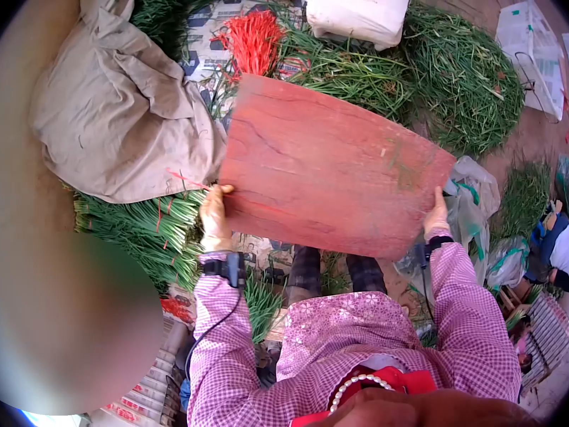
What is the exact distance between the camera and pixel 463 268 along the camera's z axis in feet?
1.08

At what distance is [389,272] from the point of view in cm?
118.3

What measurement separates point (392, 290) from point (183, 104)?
5.071 feet

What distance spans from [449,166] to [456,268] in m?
0.32

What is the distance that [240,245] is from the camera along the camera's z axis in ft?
3.53

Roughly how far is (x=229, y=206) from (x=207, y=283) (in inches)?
7.85

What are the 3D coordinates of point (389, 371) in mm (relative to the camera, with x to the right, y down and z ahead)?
(109, 168, 166)

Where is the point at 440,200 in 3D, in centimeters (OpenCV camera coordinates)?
(43.1, -3.3, 49.5)

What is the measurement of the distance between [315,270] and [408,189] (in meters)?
0.38

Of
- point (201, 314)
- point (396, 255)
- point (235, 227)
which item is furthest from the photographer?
point (396, 255)

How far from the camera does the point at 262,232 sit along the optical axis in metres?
0.57

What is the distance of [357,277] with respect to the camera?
0.67 meters

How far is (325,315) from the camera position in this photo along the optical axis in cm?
53.0

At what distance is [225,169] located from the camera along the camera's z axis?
0.48m

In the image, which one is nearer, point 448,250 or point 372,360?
point 372,360

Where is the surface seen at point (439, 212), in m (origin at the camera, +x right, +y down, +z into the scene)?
(0.421, 0.000, 0.486)

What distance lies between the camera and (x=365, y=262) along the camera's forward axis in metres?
0.72

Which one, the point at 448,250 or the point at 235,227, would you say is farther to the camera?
the point at 235,227

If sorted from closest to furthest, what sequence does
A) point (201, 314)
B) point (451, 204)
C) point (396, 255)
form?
point (201, 314) → point (396, 255) → point (451, 204)

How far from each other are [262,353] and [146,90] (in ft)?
5.93

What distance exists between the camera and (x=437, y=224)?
1.517 ft

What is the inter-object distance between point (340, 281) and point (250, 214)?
89.1 centimetres

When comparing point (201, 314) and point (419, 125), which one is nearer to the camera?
point (201, 314)
